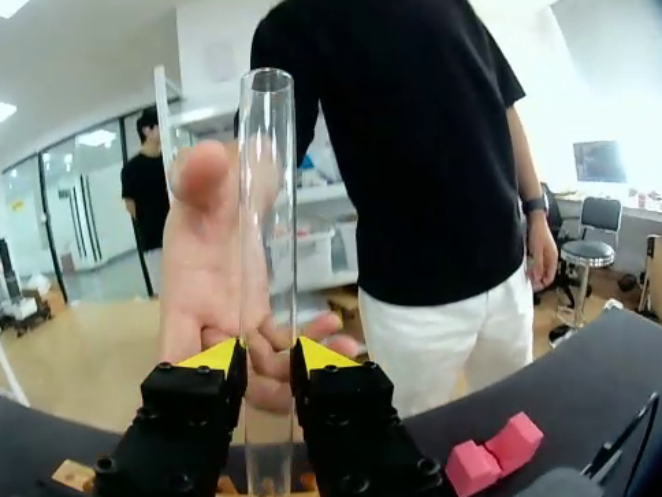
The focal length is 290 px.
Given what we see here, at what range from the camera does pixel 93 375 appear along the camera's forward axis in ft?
4.618

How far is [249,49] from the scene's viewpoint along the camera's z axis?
5.047ft

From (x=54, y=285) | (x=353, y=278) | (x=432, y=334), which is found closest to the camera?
(x=432, y=334)

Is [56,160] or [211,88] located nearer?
[211,88]

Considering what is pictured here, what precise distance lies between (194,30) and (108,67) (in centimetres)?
134.3

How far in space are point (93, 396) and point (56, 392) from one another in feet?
1.218

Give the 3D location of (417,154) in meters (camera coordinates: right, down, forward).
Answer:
(0.122, -0.125, 0.368)

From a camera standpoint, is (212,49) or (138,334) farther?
(138,334)

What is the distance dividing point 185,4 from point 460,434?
101.94 inches

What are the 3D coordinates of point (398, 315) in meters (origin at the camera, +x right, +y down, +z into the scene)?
(0.119, 0.115, 0.482)

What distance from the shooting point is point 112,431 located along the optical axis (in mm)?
233

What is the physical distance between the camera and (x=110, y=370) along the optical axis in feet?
4.968

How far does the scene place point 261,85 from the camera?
10.9cm

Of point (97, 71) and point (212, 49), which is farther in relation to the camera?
point (97, 71)

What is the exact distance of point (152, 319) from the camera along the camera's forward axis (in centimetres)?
242.3

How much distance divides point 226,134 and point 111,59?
70.14 inches

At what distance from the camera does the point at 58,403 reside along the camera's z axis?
3.346ft

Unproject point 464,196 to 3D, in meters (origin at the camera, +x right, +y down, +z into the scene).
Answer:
(0.200, -0.073, 0.391)

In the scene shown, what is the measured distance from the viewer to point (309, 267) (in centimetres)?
128.2

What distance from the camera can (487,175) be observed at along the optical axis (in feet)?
1.267

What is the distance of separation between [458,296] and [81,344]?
2.937 m

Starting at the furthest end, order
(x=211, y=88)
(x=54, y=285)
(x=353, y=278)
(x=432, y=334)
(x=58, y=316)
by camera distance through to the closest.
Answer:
(x=54, y=285) > (x=58, y=316) > (x=211, y=88) > (x=353, y=278) > (x=432, y=334)

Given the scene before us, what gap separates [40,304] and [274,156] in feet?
13.795
